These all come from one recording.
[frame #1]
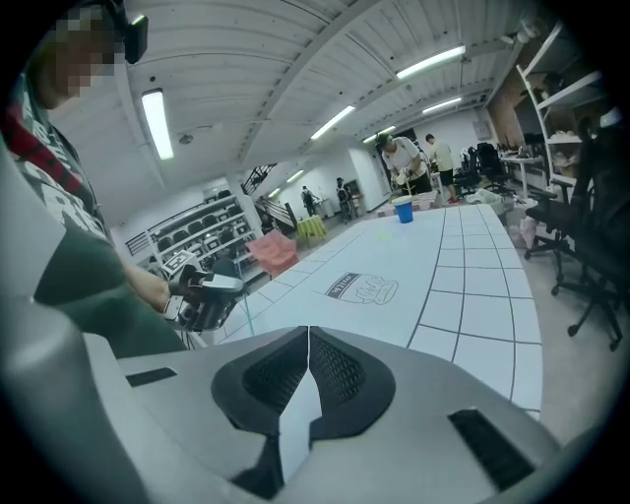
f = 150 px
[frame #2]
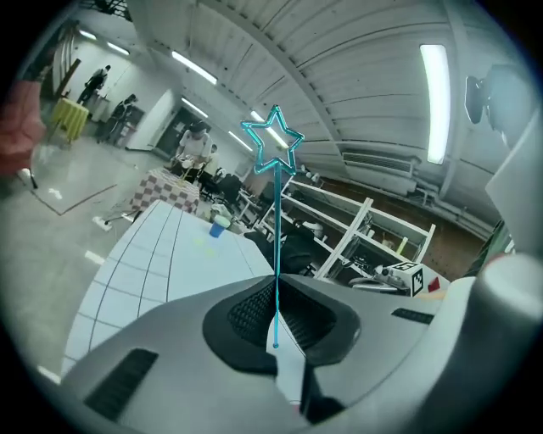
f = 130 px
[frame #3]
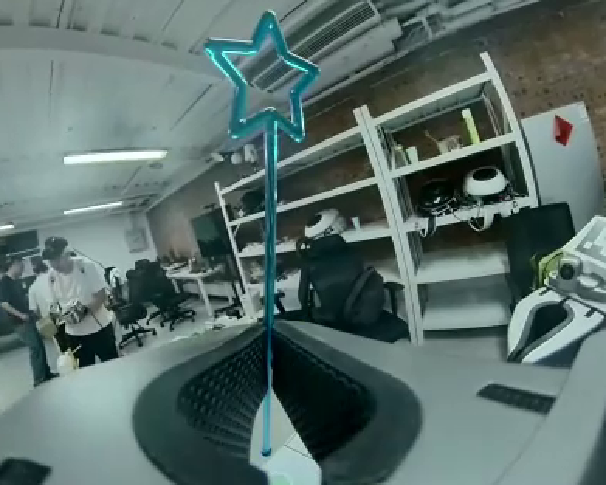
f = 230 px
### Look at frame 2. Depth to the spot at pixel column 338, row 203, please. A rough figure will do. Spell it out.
two hundred forty-seven centimetres

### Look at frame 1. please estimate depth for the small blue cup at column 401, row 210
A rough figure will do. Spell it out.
forty-eight centimetres

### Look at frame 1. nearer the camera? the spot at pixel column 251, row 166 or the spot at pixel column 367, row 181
the spot at pixel column 251, row 166

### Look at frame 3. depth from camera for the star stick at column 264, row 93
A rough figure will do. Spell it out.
two hundred twenty centimetres

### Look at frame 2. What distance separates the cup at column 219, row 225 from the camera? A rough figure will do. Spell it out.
fifty-five centimetres

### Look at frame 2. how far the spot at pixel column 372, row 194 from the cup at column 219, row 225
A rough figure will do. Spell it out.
two hundred ninety-nine centimetres

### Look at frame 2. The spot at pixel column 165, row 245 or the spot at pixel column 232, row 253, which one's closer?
the spot at pixel column 165, row 245

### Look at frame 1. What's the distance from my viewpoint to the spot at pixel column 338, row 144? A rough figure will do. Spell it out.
four hundred eighteen centimetres

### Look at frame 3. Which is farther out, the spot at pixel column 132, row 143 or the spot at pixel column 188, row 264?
the spot at pixel column 188, row 264

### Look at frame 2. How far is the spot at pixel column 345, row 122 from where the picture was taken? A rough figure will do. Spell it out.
one hundred seventy-three centimetres

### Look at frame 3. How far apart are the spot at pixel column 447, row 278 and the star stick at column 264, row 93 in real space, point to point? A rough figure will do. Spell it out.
two hundred forty-six centimetres

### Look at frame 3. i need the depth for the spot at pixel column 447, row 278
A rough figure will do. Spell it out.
one hundred seventy-seven centimetres

